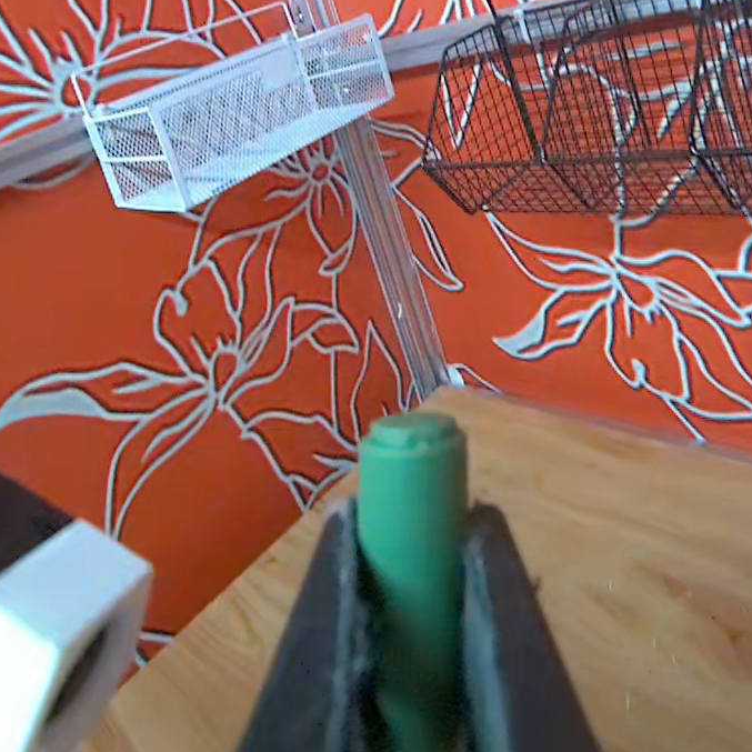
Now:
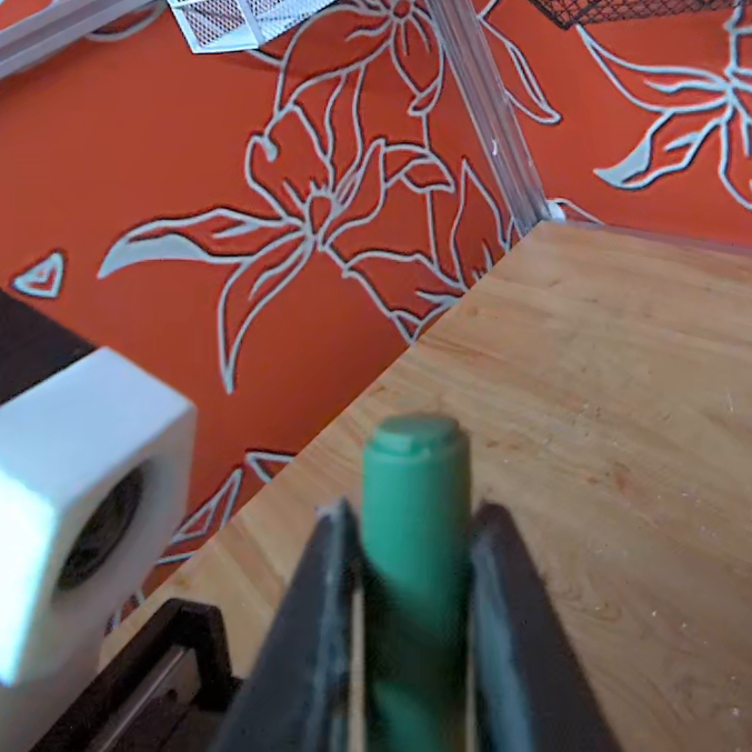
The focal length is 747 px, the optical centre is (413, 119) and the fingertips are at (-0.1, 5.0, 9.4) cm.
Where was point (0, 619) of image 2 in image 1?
[1, 747]
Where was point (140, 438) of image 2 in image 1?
[115, 593]
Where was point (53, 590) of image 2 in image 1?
[44, 722]
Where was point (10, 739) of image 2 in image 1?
out of view
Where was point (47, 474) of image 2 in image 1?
[51, 622]
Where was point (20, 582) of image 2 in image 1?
[22, 713]
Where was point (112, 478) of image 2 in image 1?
[96, 625]
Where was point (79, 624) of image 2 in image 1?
out of view
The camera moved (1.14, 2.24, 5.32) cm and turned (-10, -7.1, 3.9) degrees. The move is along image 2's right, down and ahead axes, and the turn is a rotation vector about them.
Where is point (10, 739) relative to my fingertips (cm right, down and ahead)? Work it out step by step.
Match in image 1: out of view, so can't triangulate
Depth by eye ≈ 12.6 cm
Right of the camera ≈ -6.8 cm
Down from the camera ≈ 9.8 cm
From the fingertips = (right, down, depth) - fingertips = (-6.8, 9.8, 12.6) - (-0.1, 5.0, 9.4) = (-6.7, 4.8, 3.2) cm
If I closed now, would that point be between the fingertips? no
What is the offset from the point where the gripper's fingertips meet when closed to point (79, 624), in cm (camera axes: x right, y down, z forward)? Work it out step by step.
Match in image 1: out of view, so can't triangulate
Depth by eye ≈ 10.7 cm
Right of the camera ≈ -4.8 cm
Down from the camera ≈ 6.8 cm
From the fingertips = (right, down, depth) - fingertips = (-4.8, 6.8, 10.7) - (-0.1, 5.0, 9.4) = (-4.7, 1.8, 1.3) cm
If I closed now, would that point be between the fingertips? no
